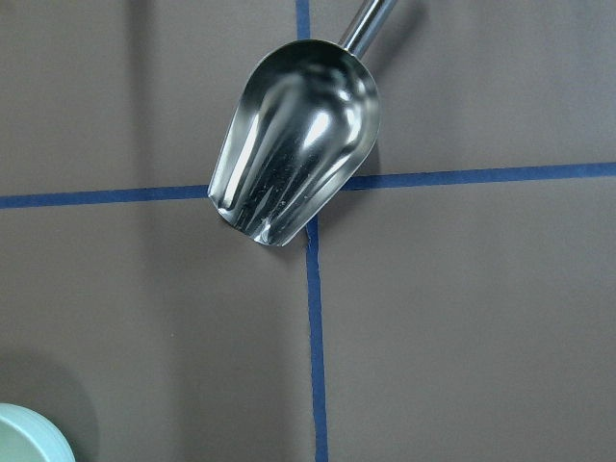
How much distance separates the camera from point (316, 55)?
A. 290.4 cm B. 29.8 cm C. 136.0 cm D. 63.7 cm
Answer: B
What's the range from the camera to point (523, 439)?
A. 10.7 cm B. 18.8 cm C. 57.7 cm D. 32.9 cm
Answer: D
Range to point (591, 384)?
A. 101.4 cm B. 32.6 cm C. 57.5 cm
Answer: B
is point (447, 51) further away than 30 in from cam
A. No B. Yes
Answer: A
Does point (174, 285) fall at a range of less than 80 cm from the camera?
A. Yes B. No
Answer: A
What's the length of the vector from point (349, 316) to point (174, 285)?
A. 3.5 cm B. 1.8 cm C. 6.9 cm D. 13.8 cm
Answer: D
